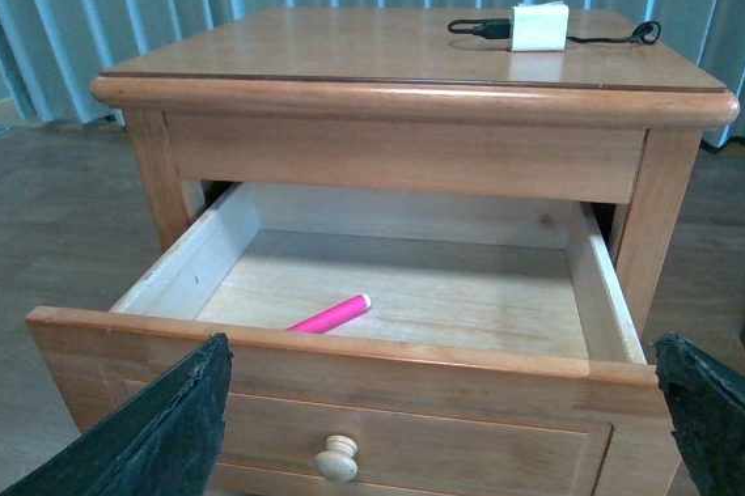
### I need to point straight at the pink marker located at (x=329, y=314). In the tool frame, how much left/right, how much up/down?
6.3 cm to the left / 21.6 cm down.

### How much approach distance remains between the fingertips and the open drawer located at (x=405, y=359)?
12.3 cm.

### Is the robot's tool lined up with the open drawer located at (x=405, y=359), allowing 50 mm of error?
No.

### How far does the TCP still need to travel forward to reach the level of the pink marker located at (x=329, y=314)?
27.3 cm.

